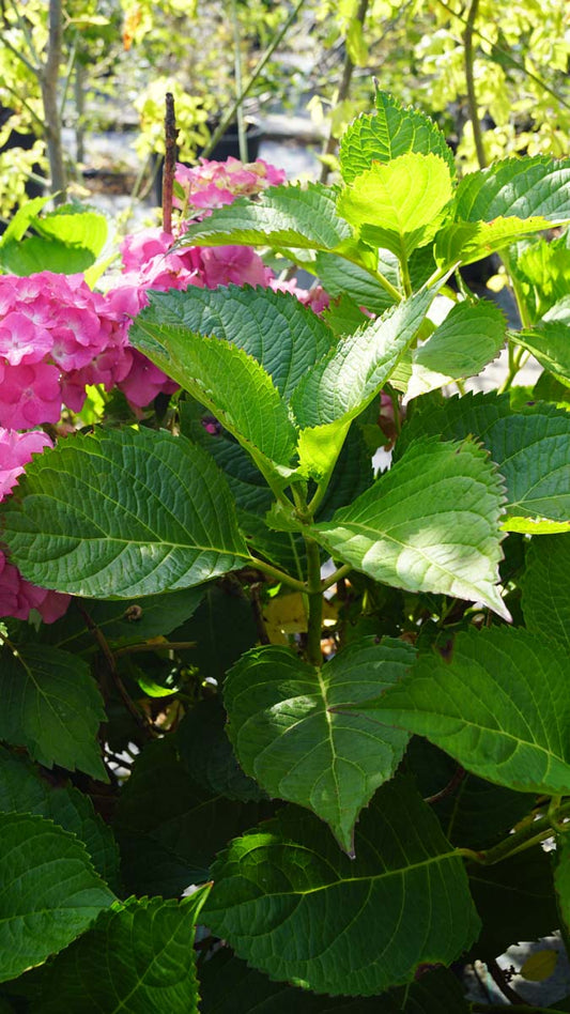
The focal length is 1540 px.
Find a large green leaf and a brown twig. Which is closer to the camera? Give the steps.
Large green leaf: pixel (344, 897), depth ~ 75.5 cm
Brown twig: pixel (169, 162), depth ~ 95.6 cm
Comparison: 75.5 < 95.6
Closer to the camera: large green leaf
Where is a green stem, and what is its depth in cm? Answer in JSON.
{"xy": [313, 603], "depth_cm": 80.3}
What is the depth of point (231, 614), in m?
0.904
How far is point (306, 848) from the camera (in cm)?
75.8
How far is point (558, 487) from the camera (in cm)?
74.9
